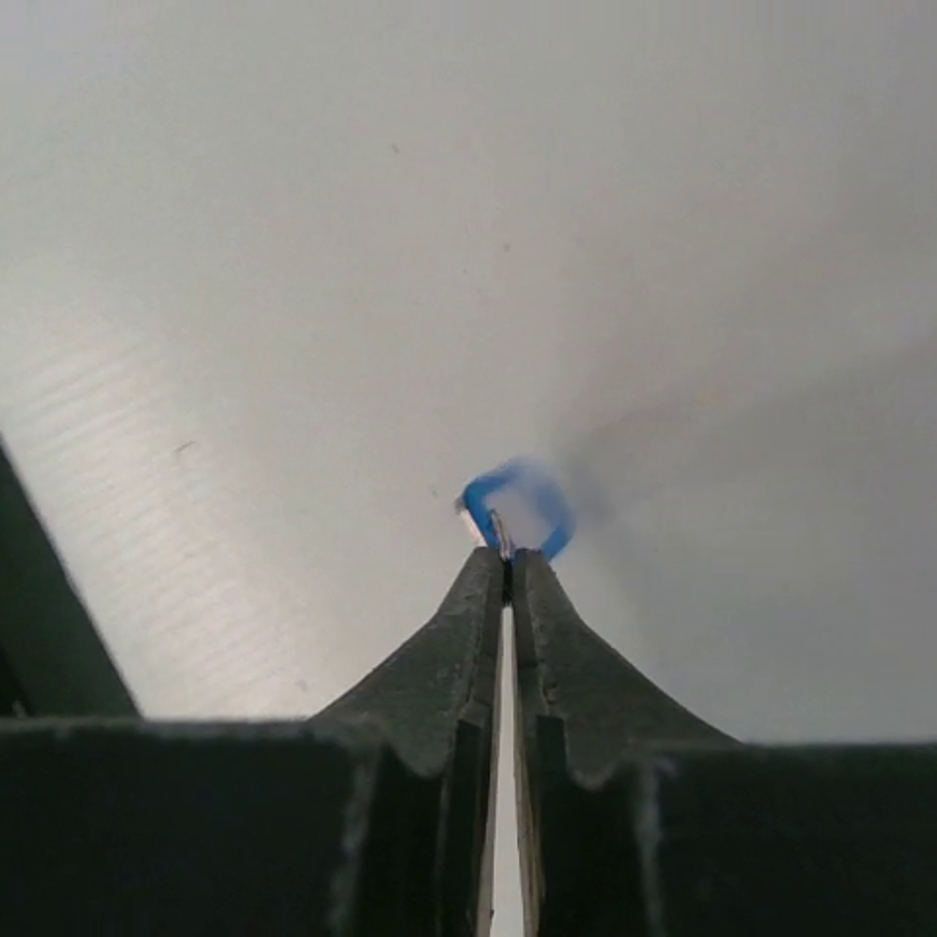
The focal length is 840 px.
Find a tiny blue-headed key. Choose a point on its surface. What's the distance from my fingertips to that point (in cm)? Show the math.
Where the fingertips would meet: at (506, 565), depth ≈ 14.9 cm
Tiny blue-headed key: at (512, 502), depth ≈ 21.0 cm
Ahead = object depth - fingertip depth = 21.0 - 14.9 = 6.1 cm
Right of the fingertips ≈ 0.1 cm
Down from the fingertips ≈ -0.9 cm
Total distance = √(ahead² + right² + down²) = √(6.1² + 0.1² + (-0.9)²) = 6.2 cm
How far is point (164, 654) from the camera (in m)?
0.209
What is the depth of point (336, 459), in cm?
21.0
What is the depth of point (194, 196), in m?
0.211
